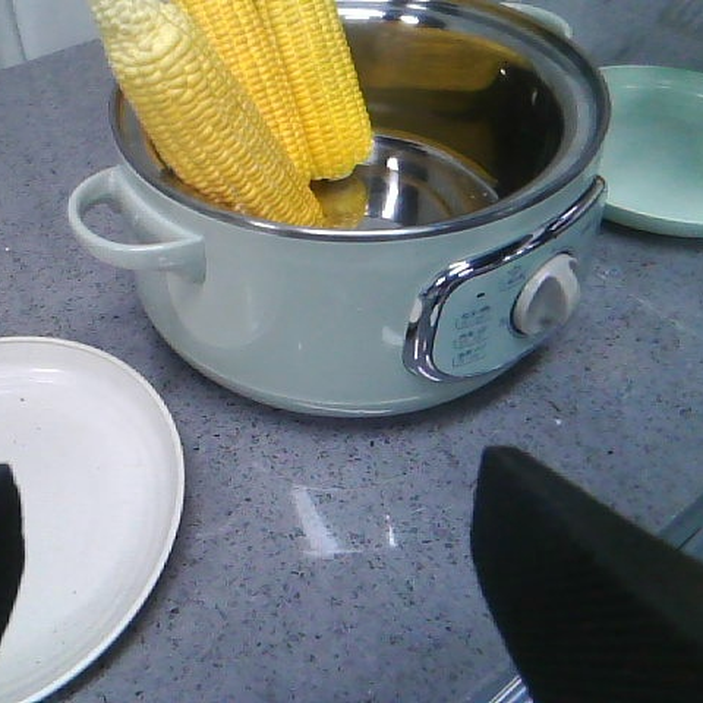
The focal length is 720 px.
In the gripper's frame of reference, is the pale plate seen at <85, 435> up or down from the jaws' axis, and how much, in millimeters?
123 millimeters down.
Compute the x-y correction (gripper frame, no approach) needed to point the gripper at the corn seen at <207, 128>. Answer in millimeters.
14 millimeters left; 35 millimeters up.
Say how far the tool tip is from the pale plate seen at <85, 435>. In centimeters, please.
Approximately 27.2 centimeters.
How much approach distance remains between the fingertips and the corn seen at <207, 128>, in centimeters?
Approximately 21.1 centimeters.
